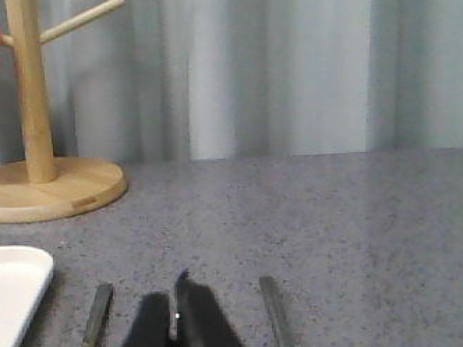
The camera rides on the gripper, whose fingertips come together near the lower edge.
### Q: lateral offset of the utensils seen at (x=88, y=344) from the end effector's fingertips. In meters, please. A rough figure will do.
I need to move sideways to line up with the utensils seen at (x=88, y=344), and the move is 0.04 meters to the left.

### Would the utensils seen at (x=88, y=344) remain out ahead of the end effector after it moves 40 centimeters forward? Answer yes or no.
No

